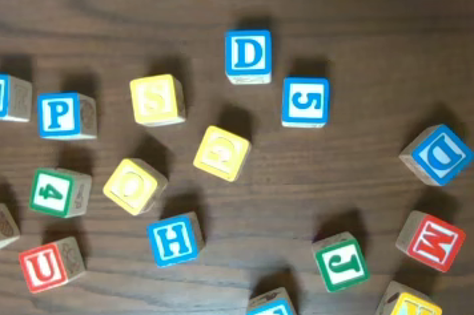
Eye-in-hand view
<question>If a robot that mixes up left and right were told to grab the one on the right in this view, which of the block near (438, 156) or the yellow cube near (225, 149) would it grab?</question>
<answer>the yellow cube</answer>
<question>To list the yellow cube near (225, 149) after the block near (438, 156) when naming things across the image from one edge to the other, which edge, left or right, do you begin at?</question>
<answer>right</answer>
